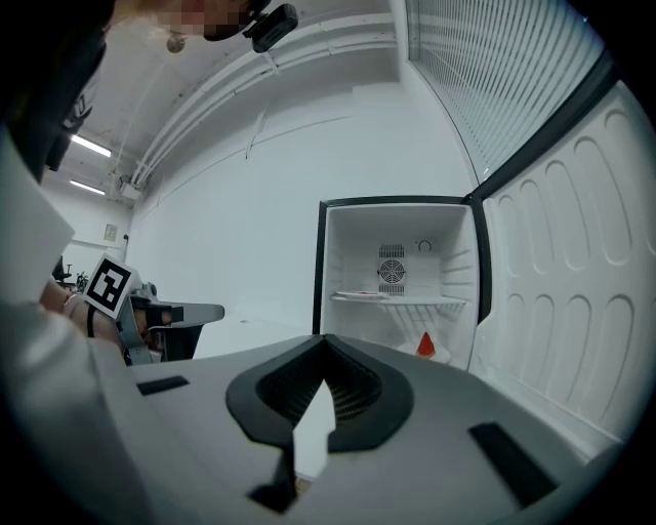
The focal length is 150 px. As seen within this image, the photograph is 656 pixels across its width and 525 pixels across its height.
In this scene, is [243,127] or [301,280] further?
[243,127]

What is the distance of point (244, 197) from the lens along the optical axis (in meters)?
1.02

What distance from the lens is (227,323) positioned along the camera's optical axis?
0.72 meters

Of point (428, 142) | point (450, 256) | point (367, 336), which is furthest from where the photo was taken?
point (428, 142)

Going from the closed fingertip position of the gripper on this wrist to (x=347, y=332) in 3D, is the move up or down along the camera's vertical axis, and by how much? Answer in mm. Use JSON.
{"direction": "down", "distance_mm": 213}

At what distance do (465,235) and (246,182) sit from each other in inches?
52.65

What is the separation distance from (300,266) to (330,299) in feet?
1.40

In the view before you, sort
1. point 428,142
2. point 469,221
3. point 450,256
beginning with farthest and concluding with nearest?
point 428,142 > point 450,256 > point 469,221

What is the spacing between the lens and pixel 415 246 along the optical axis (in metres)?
0.51

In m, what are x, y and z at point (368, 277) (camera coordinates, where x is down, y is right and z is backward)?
(0.061, 0.147, -0.546)

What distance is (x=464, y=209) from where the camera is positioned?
0.30 meters

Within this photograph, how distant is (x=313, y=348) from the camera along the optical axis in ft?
0.30

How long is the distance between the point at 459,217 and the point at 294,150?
106.9 centimetres

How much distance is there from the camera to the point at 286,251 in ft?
2.75

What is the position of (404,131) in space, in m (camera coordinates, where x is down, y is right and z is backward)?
(-0.755, 0.448, -0.696)

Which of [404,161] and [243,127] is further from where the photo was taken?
[243,127]

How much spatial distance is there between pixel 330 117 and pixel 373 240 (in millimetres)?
1038

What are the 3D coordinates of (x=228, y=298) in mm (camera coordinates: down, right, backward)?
(264, -685, -943)

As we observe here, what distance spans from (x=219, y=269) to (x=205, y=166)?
1.35 m

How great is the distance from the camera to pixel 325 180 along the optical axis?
819mm

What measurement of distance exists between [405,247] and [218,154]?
78.99 inches

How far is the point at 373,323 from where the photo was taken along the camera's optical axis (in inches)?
20.45

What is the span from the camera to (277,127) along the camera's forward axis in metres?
1.06

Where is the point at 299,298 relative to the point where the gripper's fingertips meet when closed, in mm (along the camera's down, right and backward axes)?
(145, -137, -672)

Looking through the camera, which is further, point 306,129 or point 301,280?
point 306,129

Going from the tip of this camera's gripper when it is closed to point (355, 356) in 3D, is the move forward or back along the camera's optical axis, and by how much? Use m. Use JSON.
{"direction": "back", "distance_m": 0.030}

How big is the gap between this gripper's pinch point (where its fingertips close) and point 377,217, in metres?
0.38
